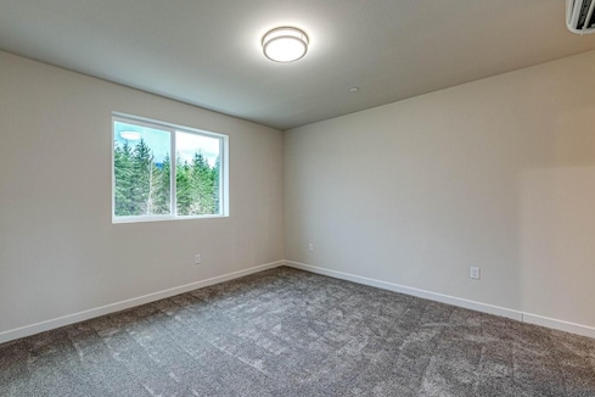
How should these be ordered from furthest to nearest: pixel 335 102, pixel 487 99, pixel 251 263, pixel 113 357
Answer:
pixel 251 263 → pixel 335 102 → pixel 487 99 → pixel 113 357

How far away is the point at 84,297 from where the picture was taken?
2.52 meters

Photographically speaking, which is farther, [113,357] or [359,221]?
[359,221]

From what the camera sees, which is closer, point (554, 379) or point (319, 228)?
point (554, 379)

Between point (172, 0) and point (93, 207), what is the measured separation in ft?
6.71

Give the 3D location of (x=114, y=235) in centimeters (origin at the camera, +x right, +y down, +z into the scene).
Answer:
(-195, 39, 279)

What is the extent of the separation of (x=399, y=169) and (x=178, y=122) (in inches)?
111

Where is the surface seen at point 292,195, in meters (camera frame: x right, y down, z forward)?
(-0.13, -0.04, 4.83)

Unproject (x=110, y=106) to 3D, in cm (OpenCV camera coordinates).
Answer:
(-197, -95, 278)

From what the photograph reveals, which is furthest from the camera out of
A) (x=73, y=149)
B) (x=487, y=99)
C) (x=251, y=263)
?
(x=251, y=263)

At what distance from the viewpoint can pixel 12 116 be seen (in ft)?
7.07

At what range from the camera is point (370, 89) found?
10.8 ft

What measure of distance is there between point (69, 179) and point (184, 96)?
153 centimetres

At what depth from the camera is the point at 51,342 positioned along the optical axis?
2.08 metres

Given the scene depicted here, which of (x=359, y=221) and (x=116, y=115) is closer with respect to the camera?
(x=116, y=115)

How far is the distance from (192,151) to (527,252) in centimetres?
384

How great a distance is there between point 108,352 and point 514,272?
12.1 feet

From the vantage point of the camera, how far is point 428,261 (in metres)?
3.46

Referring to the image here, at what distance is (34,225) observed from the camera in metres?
2.24

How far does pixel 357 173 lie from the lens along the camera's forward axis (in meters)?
4.08

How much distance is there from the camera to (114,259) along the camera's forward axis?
277 cm

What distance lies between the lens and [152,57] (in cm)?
235

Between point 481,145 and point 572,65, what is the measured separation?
874 mm
